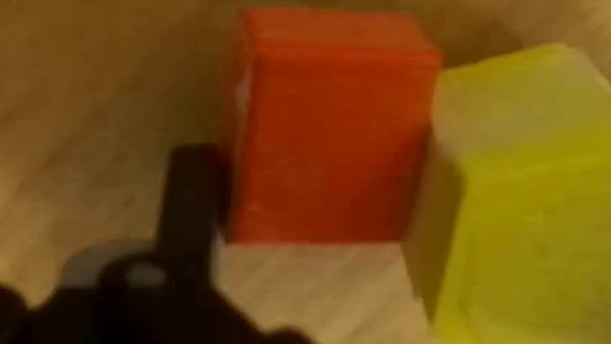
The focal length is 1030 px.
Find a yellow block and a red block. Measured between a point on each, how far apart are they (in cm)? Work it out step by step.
Yellow block: pixel (561, 223), depth: about 13.6 cm
Red block: pixel (334, 143), depth: about 14.7 cm
Offset in the image plane: about 3.1 cm
Depth offset = 14.7 - 13.6 = 1.1 cm
Straight-line distance = sqrt(offset in the image plane^2 + depth offset^2) = sqrt(3.1^2 + 1.1^2) = 3.3 cm
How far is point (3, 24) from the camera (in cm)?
16.7
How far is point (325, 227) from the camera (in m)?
0.153
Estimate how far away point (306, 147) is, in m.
0.147
